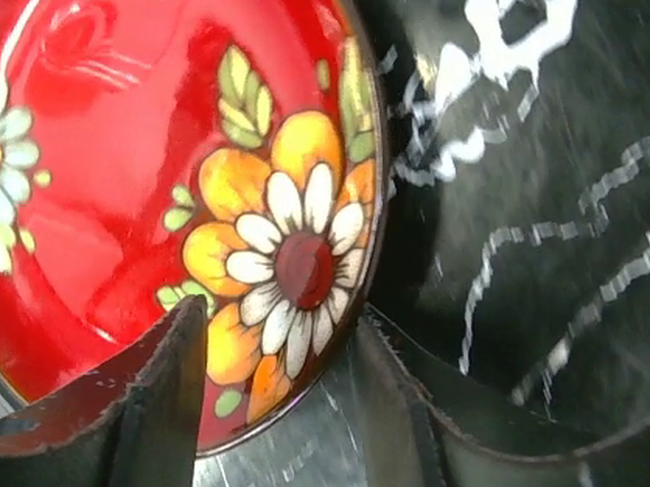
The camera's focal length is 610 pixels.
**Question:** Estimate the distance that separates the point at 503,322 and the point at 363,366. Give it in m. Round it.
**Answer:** About 0.04 meters, straight-line.

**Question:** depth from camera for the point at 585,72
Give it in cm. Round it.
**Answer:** About 13 centimeters from the camera.

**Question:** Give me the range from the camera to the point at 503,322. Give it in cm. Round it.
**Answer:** Somewhere near 14 centimeters.

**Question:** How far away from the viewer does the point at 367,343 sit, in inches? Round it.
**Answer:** It's 5 inches away.

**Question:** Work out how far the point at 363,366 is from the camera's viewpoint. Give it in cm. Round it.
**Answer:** It's roughly 12 centimeters from the lens.

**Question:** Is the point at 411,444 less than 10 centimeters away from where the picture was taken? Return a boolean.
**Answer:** true

